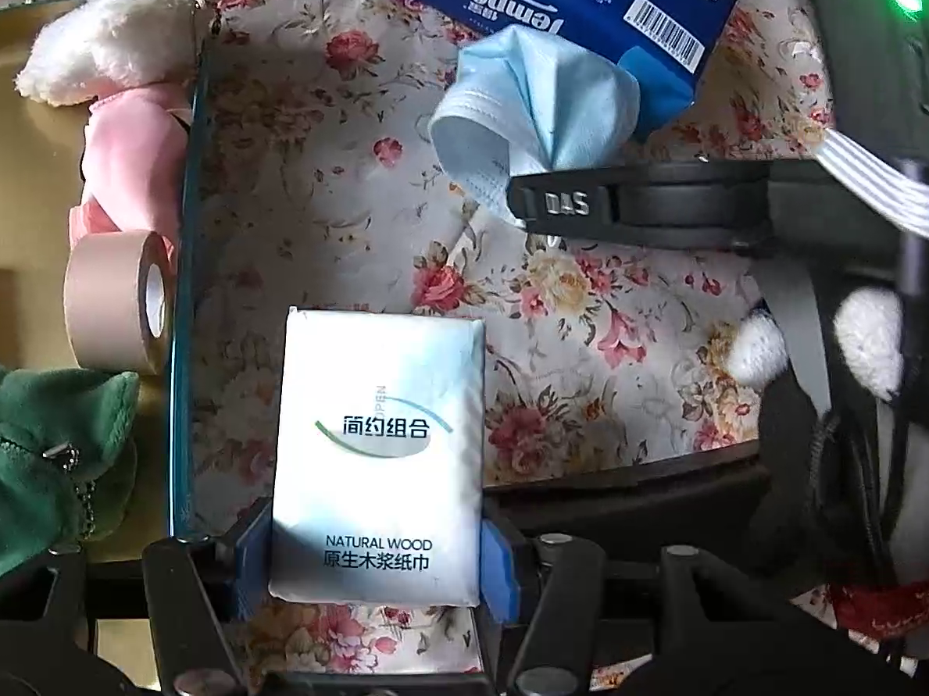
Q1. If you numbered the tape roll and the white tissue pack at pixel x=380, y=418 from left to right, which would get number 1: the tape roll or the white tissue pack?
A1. The tape roll

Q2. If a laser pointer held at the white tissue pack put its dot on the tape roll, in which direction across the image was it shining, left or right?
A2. Left

